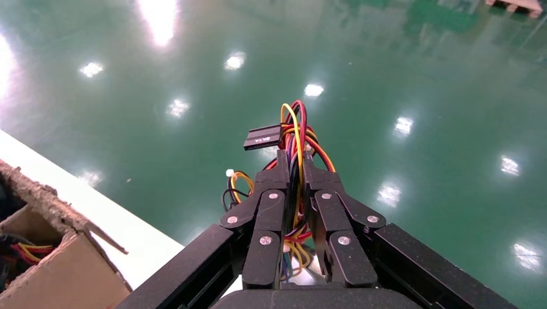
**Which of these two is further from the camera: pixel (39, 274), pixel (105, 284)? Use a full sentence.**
Depth comparison of pixel (39, 274) and pixel (105, 284): the farther is pixel (105, 284).

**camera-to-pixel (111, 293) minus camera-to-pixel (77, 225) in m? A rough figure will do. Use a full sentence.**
From the camera, pixel (111, 293) is more distant than pixel (77, 225) by 0.06 meters.

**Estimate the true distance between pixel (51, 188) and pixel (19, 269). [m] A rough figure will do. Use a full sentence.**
A string stretched from pixel (51, 188) to pixel (19, 269) would measure 0.10 meters.

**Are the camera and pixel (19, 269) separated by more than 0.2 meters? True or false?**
true

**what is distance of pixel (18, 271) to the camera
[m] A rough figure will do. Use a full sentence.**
From where the picture was taken, pixel (18, 271) is about 0.33 meters away.

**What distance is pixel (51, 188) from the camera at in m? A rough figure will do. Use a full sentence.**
From the lens, pixel (51, 188) is about 0.34 meters away.

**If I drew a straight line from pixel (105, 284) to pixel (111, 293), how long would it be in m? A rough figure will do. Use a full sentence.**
Taking depth into account, pixel (105, 284) and pixel (111, 293) are 0.02 meters apart.

